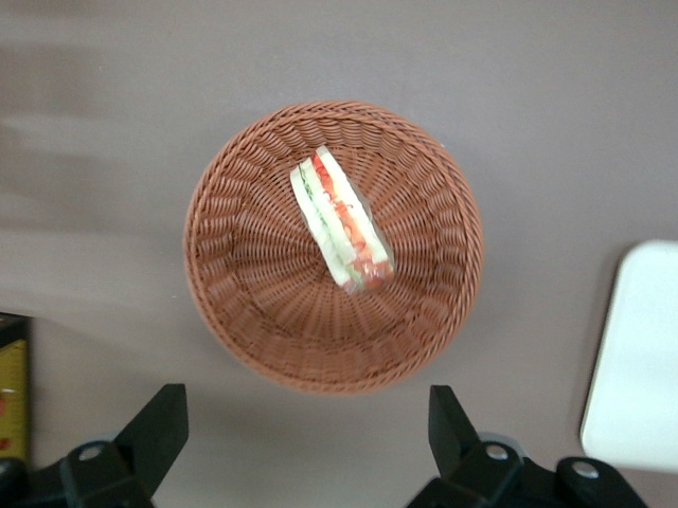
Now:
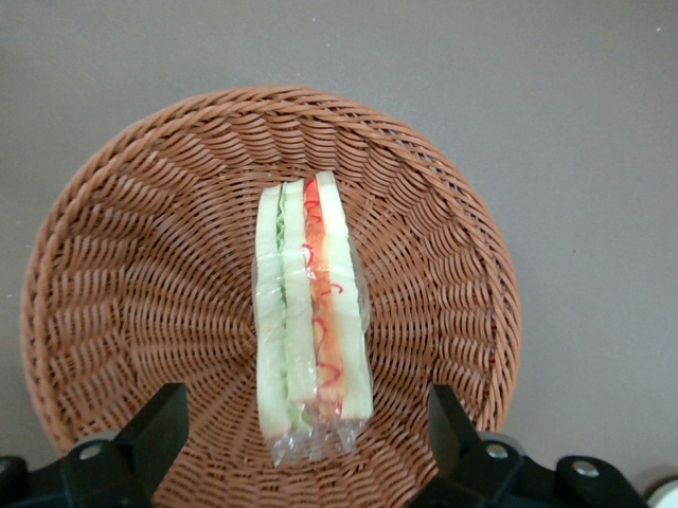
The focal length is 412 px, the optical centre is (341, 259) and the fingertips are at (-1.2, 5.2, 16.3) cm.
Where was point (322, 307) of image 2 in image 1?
[345, 218]
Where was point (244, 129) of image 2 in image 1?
[265, 143]
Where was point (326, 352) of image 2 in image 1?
[355, 237]
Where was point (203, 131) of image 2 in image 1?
[244, 154]
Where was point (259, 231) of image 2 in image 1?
[297, 195]
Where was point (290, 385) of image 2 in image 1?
[343, 258]
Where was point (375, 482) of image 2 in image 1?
[426, 319]
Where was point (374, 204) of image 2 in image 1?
[358, 153]
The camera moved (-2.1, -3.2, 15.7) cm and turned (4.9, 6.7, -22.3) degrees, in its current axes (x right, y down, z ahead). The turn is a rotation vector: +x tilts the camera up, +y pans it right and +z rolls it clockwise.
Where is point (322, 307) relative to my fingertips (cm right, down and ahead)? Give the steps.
Match in image 1: (345, 218)
Lens distortion: small
Corrected for the turn = (345, 218) rotated by (-4.9, -6.7, 22.3) degrees = (306, 248)
Shift in y = 248 - 307 = -59 px
Pixels from centre = 248 - 259 = -11 px
Depth = (focal length * move down - pixels from centre * move ahead) / shift = (412 * (-3.2) - (-11) * 15.7) / (-59) = (-1318.4 - (-172.7)) / (-59) = -1145.7 / (-59) = 19.4 cm
Right of the camera = (x - centre x) * depth / focal length = (322 - 341) * 19.4 / 412 = -0.9 cm
Down from the camera = (y - centre y) * depth / focal length = (307 - 259) * 19.4 / 412 = 2.3 cm
From the fingertips = (right, down, depth) - fingertips = (-0.9, 2.3, 19.4) - (-1.2, 5.2, 16.3) = (0.3, -2.9, 3.1) cm
Is that point where the fingertips would close? no
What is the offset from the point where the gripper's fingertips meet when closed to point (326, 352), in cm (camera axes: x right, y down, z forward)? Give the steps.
Match in image 1: (355, 237)
Lens distortion: small
Corrected for the turn = (355, 237) rotated by (-4.9, -6.7, 22.3) degrees = (308, 269)
Shift in y = 269 - 352 = -83 px
Pixels from centre = 269 - 259 = 10 px
Depth = (focal length * move down - pixels from centre * move ahead) / shift = (412 * (-3.2) - 10 * 15.7) / (-83) = (-1318.4 - 157) / (-83) = -1475.4 / (-83) = 17.8 cm
Right of the camera = (x - centre x) * depth / focal length = (326 - 341) * 17.8 / 412 = -0.6 cm
Down from the camera = (y - centre y) * depth / focal length = (352 - 259) * 17.8 / 412 = 4.0 cm
From the fingertips = (right, down, depth) - fingertips = (-0.6, 4.0, 17.8) - (-1.2, 5.2, 16.3) = (0.6, -1.2, 1.5) cm
Is that point where the fingertips would close? no
